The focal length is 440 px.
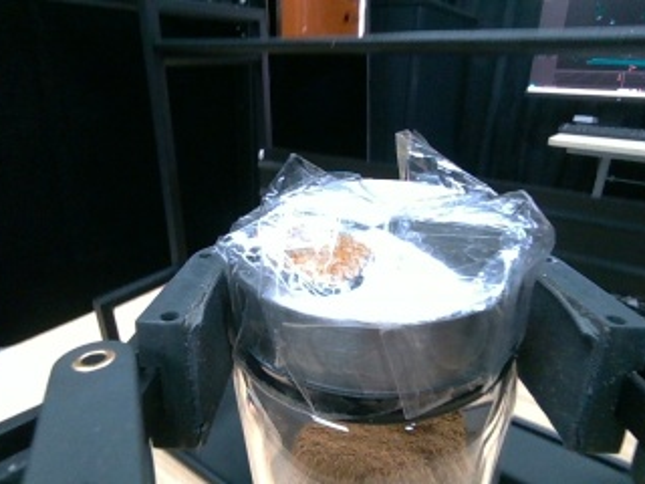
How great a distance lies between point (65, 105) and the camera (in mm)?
1155

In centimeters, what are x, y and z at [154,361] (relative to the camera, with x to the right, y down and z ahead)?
(-2.6, 1.8, 6.7)

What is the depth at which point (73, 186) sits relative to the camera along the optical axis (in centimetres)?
122.0

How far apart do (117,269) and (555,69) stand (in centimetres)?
182.3

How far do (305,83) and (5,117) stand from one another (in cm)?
83.4

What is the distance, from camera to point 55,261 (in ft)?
4.031

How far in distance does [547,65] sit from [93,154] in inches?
67.92

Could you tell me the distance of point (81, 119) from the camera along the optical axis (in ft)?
3.920

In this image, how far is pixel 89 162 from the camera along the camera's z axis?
124.2 centimetres

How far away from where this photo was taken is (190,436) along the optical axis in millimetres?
71

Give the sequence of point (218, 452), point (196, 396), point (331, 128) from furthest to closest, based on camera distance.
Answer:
point (331, 128)
point (218, 452)
point (196, 396)

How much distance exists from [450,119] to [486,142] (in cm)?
23.1

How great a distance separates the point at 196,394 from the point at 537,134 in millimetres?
2295

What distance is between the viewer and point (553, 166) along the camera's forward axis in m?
2.035

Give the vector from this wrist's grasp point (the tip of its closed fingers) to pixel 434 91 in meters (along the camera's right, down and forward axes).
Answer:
(0.488, -0.675, 1.824)

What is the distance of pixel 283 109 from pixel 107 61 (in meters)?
0.551

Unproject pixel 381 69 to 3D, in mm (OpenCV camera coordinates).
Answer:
(224, -645, 1631)

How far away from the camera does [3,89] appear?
1.036 m

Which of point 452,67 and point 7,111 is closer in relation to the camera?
point 7,111

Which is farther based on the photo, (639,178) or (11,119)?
(639,178)

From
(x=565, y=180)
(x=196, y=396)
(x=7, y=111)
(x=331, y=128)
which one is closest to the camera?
(x=196, y=396)

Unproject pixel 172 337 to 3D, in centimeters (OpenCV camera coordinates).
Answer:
(-2.2, 1.4, 6.6)

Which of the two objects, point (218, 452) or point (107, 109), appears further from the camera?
point (107, 109)

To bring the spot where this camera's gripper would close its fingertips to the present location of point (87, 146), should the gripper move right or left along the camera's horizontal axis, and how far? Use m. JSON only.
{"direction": "left", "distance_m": 0.662}

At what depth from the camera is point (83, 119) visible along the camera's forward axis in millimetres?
1201

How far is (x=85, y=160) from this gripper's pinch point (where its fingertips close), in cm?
132.4

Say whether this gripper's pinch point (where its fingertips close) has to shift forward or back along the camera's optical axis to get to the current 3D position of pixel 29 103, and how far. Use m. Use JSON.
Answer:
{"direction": "forward", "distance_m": 0.976}
